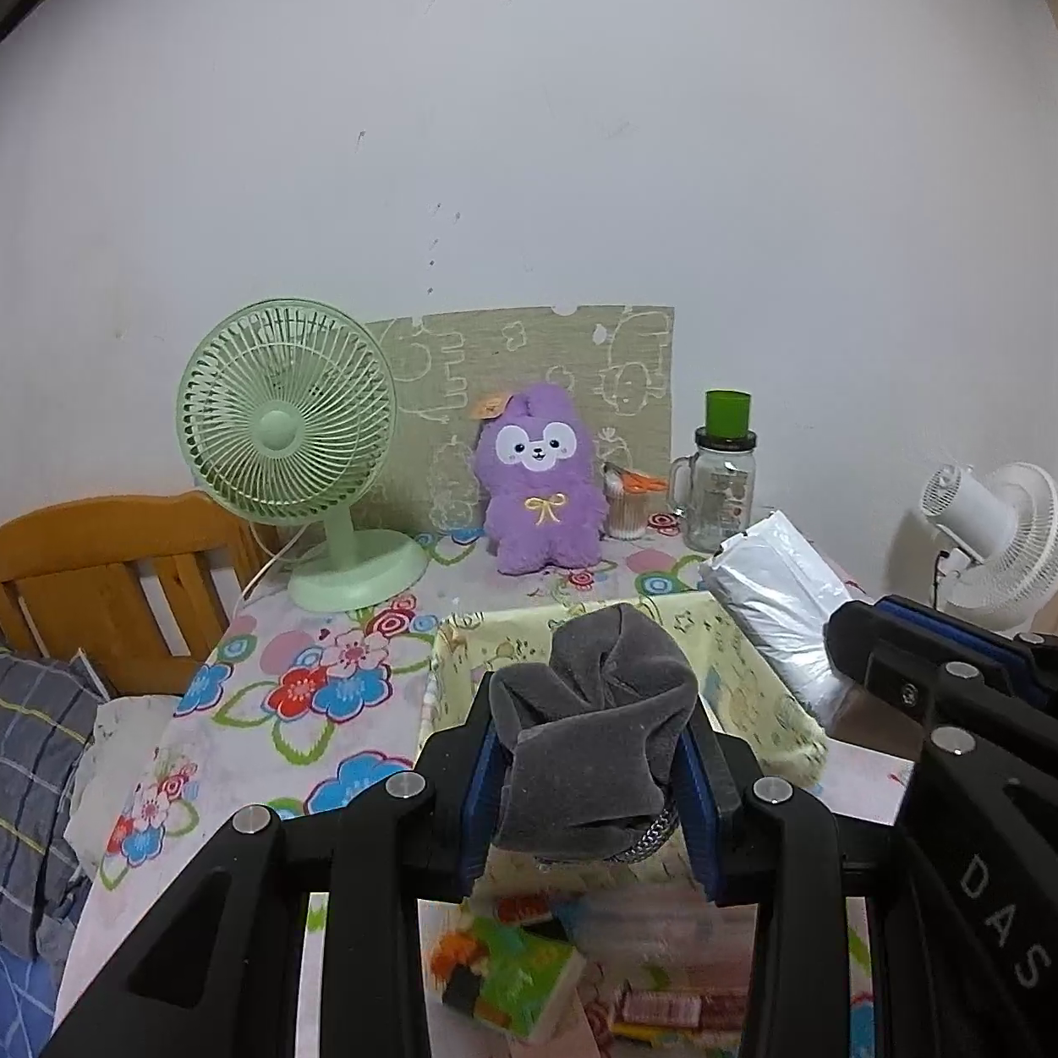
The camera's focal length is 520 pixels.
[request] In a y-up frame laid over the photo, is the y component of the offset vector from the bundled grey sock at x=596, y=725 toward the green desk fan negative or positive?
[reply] Positive.
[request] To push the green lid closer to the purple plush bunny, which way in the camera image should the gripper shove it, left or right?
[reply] Left.
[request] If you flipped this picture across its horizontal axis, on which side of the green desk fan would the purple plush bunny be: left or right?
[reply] Right.
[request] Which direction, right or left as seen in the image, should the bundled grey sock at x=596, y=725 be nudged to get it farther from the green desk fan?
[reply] Right.
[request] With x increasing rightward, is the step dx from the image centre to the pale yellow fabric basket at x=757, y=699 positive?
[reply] Yes.
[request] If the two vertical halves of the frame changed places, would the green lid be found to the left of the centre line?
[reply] Yes.
